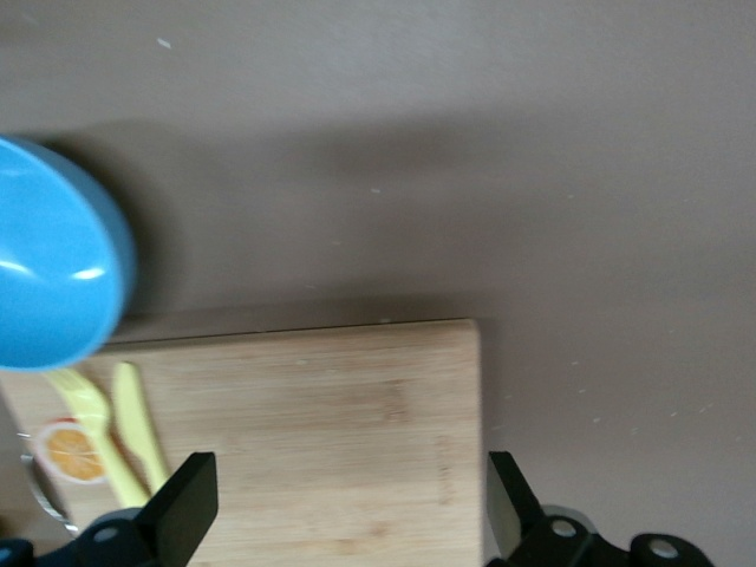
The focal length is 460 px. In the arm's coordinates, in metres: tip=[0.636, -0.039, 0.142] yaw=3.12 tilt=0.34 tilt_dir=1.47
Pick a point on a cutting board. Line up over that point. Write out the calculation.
Cutting board: at (343, 431)
Going straight down, the gripper lands at: (371, 291)
Error right in the picture ~ -0.022 m
Error up in the picture ~ -0.100 m
Picture right, in the arm's axes = (cos(yaw), sin(yaw)) = (cos(3.12), sin(3.12)) = (-1.000, 0.022)
Picture up, in the arm's axes = (-sin(yaw), cos(yaw)) = (-0.022, -1.000)
Move = error right * picture right + error up * picture up = -0.022 * (-1.000, 0.022) + (-0.100) * (-0.022, -1.000) = (0.024, 0.100) m
Goal = tip + move = (0.636, -0.039) + (0.024, 0.100) = (0.660, 0.061) m
Length of the move = sqrt(0.024**2 + 0.100**2) = 0.103 m
Lined up before the move (within 0.02 m)? 0.103 >= 0.02, so no
